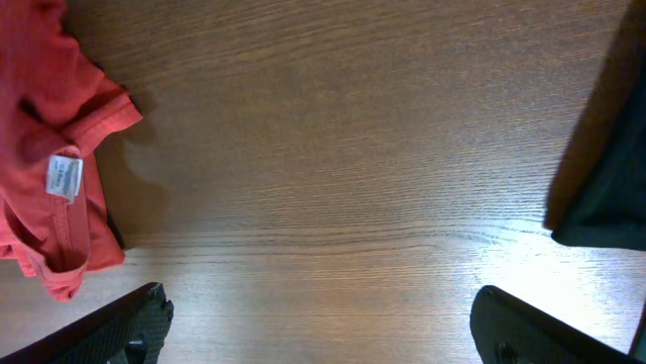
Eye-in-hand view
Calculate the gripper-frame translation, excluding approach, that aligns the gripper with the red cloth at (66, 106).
Left by 216 mm, then up by 14 mm.
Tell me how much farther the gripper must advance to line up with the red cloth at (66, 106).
Approx. 202 mm.
